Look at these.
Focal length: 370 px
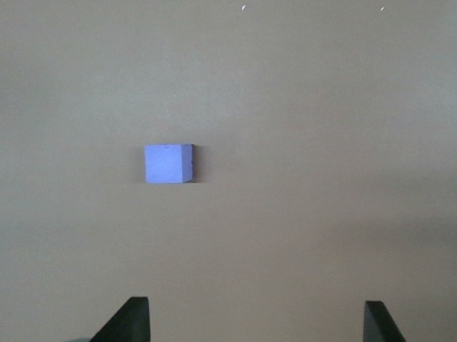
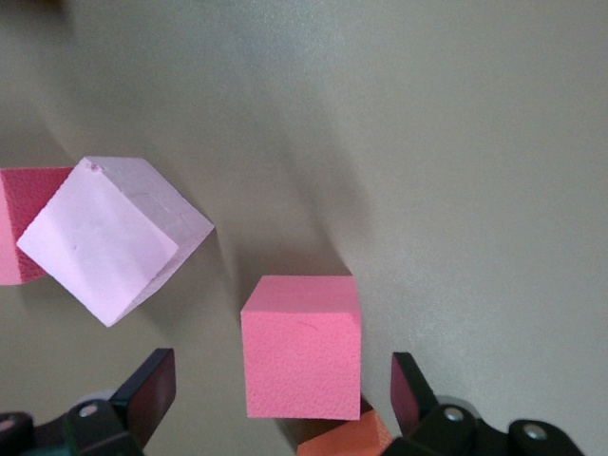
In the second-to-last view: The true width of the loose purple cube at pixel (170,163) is 7.5 centimeters.
